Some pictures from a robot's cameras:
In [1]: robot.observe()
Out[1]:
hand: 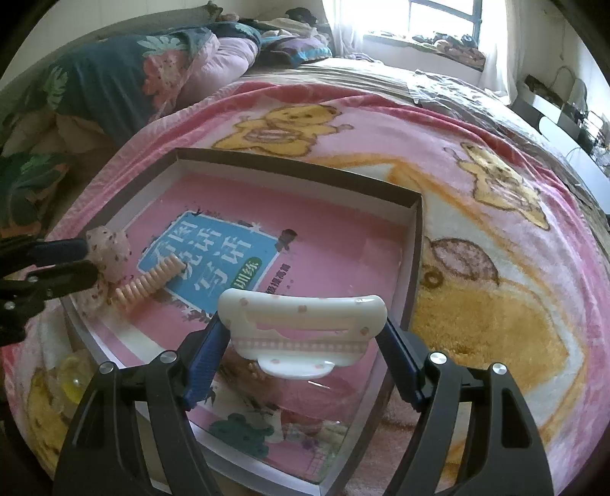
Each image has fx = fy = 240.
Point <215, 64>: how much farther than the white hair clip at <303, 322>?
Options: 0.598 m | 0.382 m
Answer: 0.382 m
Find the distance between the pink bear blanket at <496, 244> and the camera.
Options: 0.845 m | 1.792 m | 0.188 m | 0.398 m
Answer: 0.188 m
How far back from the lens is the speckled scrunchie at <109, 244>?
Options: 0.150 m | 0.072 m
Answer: 0.150 m
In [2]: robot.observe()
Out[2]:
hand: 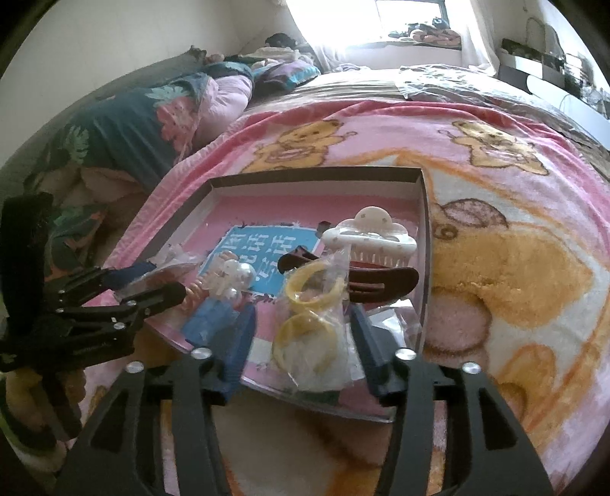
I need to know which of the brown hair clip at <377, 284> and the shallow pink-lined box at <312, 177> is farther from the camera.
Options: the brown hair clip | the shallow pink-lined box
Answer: the shallow pink-lined box
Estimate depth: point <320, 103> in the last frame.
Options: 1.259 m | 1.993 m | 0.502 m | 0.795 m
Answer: 0.502 m
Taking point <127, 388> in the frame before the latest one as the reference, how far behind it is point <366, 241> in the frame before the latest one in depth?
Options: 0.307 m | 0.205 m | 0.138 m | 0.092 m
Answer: 0.138 m
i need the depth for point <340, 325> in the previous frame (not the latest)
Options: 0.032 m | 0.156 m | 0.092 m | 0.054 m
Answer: 0.092 m
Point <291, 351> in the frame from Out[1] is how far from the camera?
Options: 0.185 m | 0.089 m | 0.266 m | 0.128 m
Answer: 0.089 m
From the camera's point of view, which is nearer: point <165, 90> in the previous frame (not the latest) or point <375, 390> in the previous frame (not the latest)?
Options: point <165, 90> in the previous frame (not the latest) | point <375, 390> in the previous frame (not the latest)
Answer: point <375, 390> in the previous frame (not the latest)
